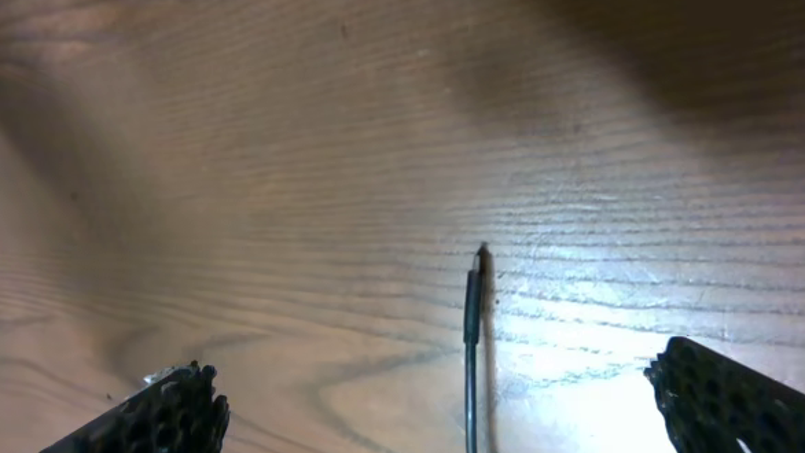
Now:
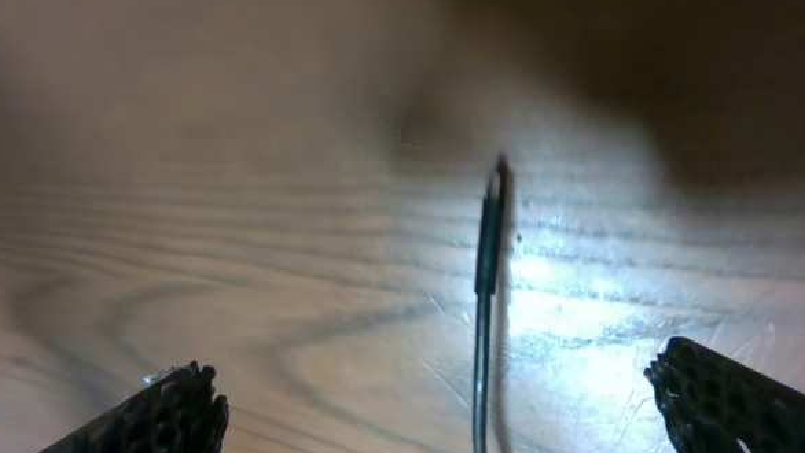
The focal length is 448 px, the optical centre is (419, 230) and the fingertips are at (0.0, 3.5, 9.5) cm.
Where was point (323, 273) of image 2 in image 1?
[355, 326]
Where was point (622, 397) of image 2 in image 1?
[584, 427]
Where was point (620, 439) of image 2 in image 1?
out of view
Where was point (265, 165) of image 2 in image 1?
[313, 243]
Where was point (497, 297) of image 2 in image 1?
[484, 346]
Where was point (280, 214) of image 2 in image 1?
[323, 280]
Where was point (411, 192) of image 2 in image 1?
[420, 267]
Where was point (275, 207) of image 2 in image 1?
[319, 275]
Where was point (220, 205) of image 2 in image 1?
[278, 272]
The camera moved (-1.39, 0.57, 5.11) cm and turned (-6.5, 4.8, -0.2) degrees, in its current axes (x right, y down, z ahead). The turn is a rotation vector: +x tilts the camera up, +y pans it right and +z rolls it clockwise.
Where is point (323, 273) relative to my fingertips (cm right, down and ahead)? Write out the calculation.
In image 1: (355, 326)
Lens distortion: small
With the camera's turn undone = (355, 326) rotated by (6.5, -4.8, 0.2) degrees = (317, 275)
Shift in x = 317 - 323 = -6 px, too small to triangulate
Depth by eye ≈ 17.0 cm
Right of the camera = (x - centre x) × depth / focal length = (323 - 419) × 17.0 / 448 = -3.6 cm
Down from the camera = (y - centre y) × depth / focal length = (273 - 230) × 17.0 / 448 = 1.6 cm
Offset = (right, down, depth) - fingertips = (-3.6, 1.6, 17.0) - (0.0, 3.5, 9.5) = (-3.6, -1.9, 7.5) cm
Would closing now pinch that exact spot? no
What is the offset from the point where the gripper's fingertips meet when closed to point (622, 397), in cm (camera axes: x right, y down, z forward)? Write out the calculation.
In image 1: (584, 427)
Lens distortion: small
With the camera's turn undone = (584, 427) rotated by (6.5, -4.8, 0.2) degrees = (536, 365)
Shift in x = 536 - 622 = -86 px
Pixels from centre = 536 - 419 = 117 px
Depth = (focal length × move right - pixels from centre × move ahead) / shift = (448 × (-1.39) - 117 × 5.11) / (-86) = (-622.72 - 597.87) / (-86) = -1220.59 / (-86) = 14.2 cm
Right of the camera = (x - centre x) × depth / focal length = (622 - 419) × 14.2 / 448 = 6.4 cm
Down from the camera = (y - centre y) × depth / focal length = (397 - 230) × 14.2 / 448 = 5.3 cm
Offset = (right, down, depth) - fingertips = (6.4, 5.3, 14.2) - (0.0, 3.5, 9.5) = (6.4, 1.8, 4.7) cm
Would closing now pinch that exact spot? no
